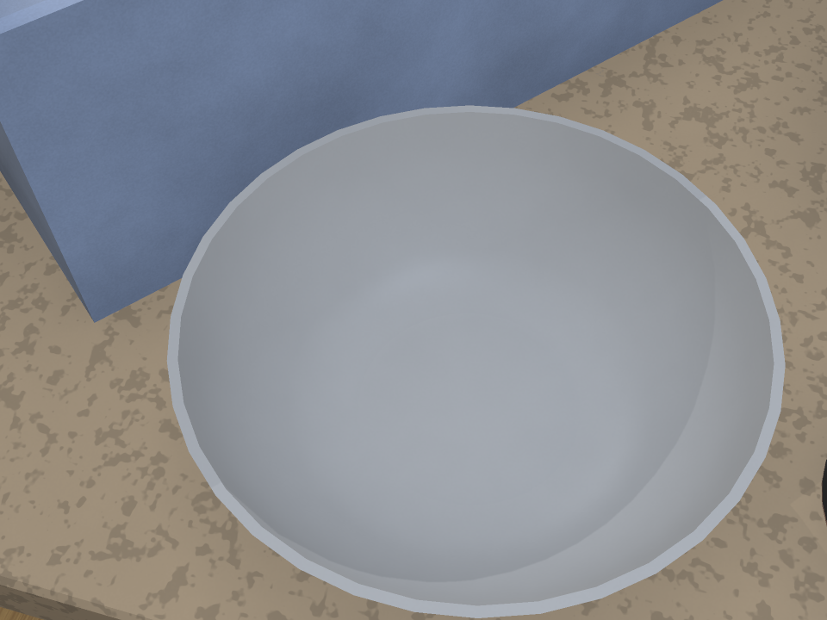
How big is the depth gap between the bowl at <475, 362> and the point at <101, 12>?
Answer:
6.5 centimeters
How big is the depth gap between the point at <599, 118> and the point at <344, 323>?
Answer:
6.5 centimeters
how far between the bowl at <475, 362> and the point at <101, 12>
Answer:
15.5 centimeters
